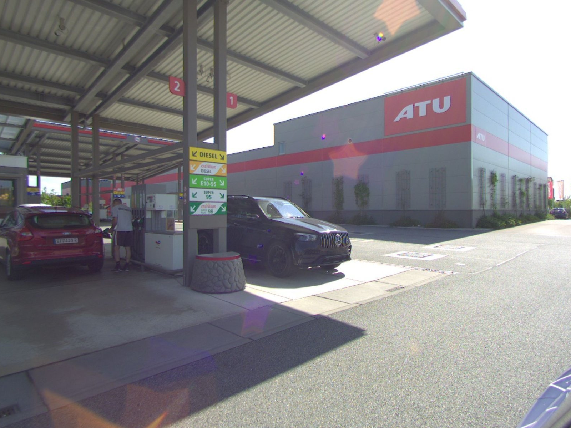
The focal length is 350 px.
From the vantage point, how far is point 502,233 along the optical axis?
18.6m

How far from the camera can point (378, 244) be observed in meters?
14.3

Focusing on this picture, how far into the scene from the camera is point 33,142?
85.6 ft

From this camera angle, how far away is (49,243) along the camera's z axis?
702 cm

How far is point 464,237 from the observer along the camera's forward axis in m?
17.1

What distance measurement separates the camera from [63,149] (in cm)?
2799

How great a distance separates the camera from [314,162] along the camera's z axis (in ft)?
99.7

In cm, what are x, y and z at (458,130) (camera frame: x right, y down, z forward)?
(1073, -498, 2219)

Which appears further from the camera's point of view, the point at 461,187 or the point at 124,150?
the point at 124,150

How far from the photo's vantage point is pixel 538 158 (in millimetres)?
34818

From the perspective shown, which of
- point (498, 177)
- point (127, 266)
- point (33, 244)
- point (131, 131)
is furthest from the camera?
point (498, 177)

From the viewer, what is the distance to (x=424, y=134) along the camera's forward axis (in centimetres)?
2374

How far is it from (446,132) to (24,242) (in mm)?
22798

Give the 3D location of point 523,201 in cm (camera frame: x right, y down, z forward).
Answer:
(1890, -96, 2865)

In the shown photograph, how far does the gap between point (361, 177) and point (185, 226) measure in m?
22.1

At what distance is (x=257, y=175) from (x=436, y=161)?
1787 centimetres

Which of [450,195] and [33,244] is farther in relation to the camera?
[450,195]

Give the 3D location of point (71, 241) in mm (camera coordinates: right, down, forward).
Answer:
(-4431, 550, 7213)

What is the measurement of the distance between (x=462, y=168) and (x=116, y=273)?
20862 millimetres

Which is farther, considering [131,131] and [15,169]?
[15,169]

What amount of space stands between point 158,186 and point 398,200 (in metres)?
19.8

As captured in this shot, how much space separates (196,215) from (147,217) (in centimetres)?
239

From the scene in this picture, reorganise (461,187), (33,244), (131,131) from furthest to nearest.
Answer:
(461,187) > (131,131) > (33,244)
